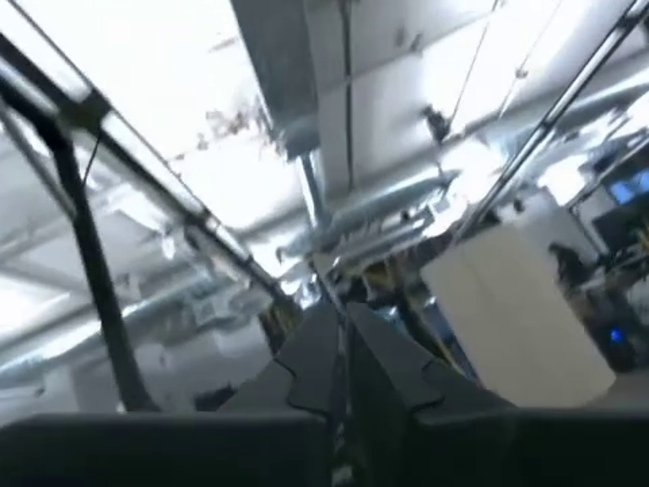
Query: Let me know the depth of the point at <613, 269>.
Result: approximately 502 cm
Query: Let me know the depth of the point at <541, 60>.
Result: approximately 405 cm
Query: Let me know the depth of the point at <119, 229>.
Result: approximately 403 cm
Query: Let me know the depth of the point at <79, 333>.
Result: approximately 506 cm
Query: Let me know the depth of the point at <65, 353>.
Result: approximately 525 cm
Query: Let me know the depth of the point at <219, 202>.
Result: approximately 386 cm
